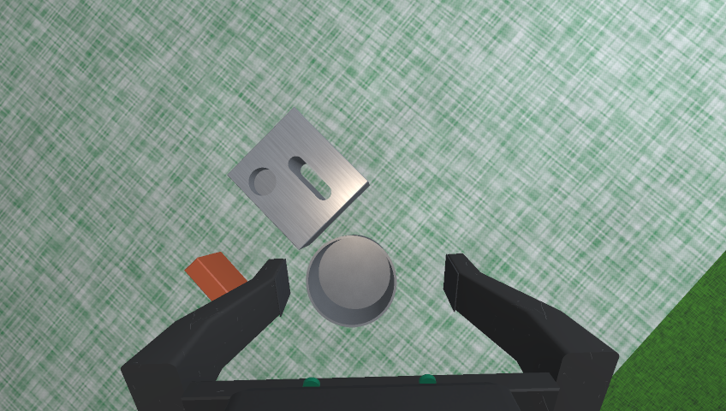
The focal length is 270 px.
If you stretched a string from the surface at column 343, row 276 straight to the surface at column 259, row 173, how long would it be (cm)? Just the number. 11.1
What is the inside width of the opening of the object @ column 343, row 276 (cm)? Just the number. 6.6
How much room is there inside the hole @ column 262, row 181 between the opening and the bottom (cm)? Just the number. 0.9
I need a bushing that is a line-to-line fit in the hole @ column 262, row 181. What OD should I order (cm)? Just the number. 2.2
